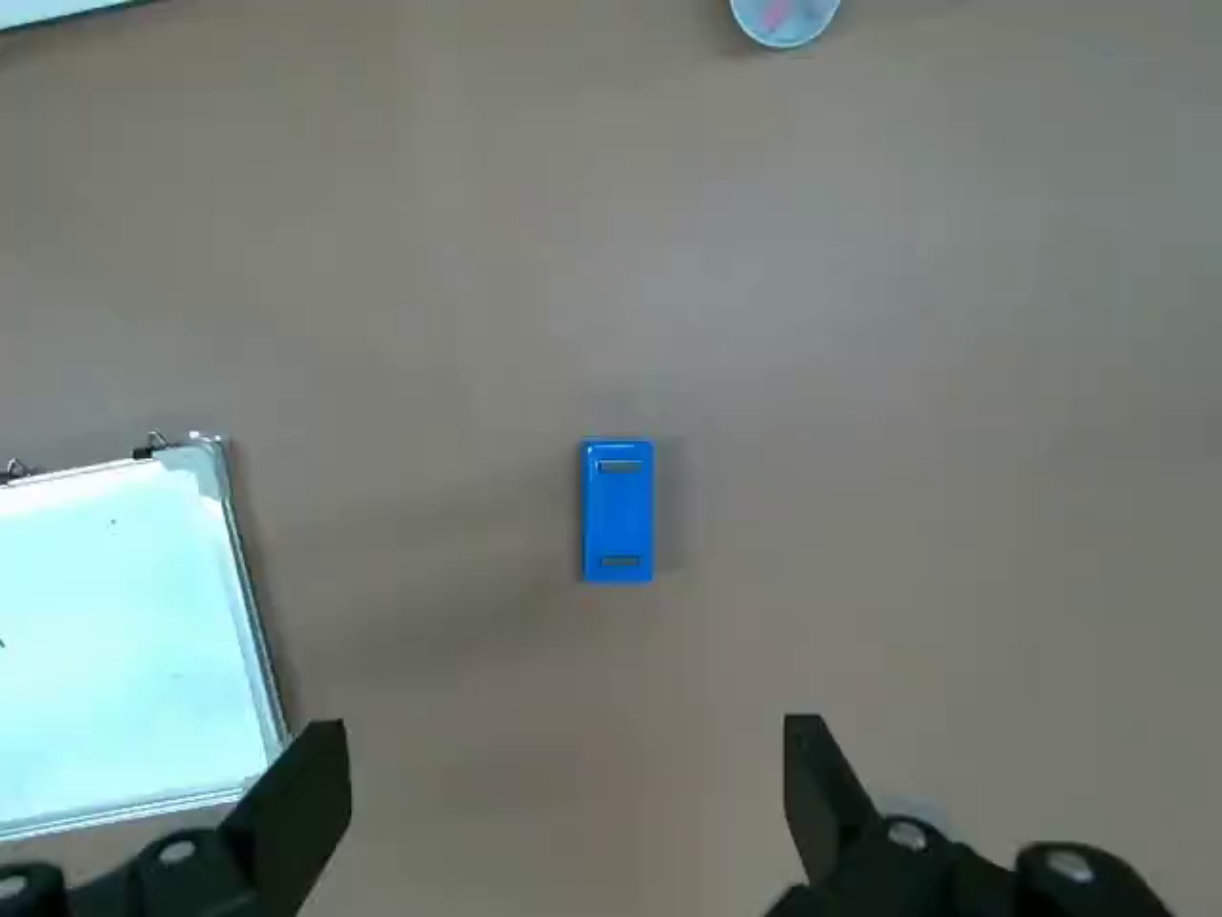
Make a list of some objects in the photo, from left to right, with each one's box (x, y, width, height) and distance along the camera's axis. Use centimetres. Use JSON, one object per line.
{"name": "white board", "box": [0, 439, 284, 400], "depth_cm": 60.0}
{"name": "blue rectangular block", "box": [580, 439, 75, 144], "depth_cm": 55.2}

